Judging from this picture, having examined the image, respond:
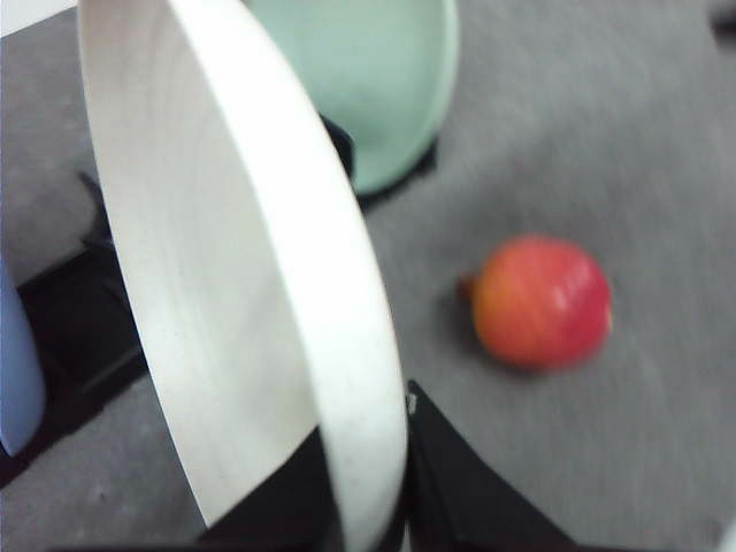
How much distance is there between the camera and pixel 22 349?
0.234 metres

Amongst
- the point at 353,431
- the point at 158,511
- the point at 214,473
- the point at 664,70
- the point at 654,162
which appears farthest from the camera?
the point at 664,70

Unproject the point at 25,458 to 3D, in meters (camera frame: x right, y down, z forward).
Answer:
(-0.213, 0.109, 0.313)

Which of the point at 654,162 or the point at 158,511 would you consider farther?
the point at 654,162

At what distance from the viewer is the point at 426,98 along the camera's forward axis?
34.6cm

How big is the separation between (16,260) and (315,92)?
0.267 m

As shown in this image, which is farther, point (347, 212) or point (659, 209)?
point (659, 209)

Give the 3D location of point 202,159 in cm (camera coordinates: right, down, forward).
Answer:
(-5.9, -3.8, 17.1)

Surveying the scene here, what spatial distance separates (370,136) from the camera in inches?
15.42

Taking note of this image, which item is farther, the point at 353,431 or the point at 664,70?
the point at 664,70

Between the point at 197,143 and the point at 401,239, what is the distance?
0.808ft

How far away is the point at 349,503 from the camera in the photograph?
8.1 cm

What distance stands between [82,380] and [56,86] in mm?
359

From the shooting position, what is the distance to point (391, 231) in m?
0.408

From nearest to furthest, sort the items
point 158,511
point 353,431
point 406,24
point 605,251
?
point 353,431
point 158,511
point 406,24
point 605,251

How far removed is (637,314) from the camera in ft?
1.172

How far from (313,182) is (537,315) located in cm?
23.3

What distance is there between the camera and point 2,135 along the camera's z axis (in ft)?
1.608

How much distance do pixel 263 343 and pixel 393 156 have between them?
224 millimetres

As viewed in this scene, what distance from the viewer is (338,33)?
40.2 cm

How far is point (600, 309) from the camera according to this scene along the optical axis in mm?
291

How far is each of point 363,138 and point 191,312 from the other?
0.218 meters

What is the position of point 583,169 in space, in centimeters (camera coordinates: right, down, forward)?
(16.7, -8.8, 43.6)
